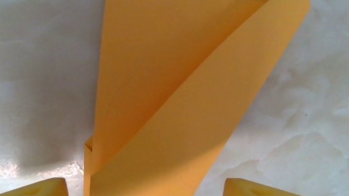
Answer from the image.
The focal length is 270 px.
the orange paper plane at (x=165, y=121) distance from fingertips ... 2.6 cm
